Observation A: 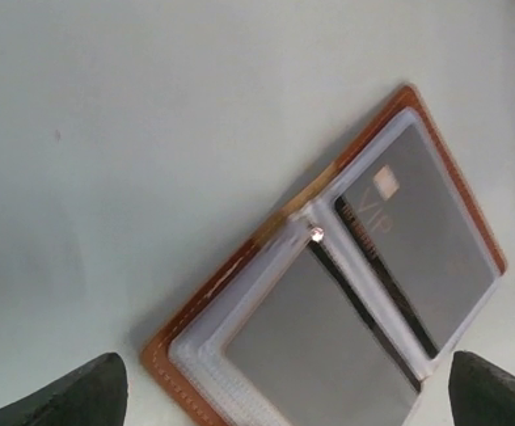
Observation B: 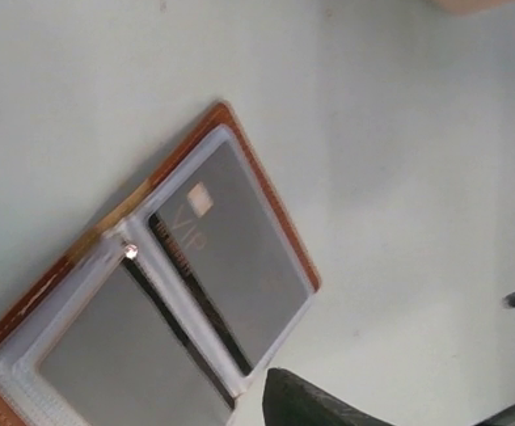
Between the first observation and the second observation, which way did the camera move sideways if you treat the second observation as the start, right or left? left
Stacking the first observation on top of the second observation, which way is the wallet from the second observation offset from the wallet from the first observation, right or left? left
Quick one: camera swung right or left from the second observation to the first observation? left
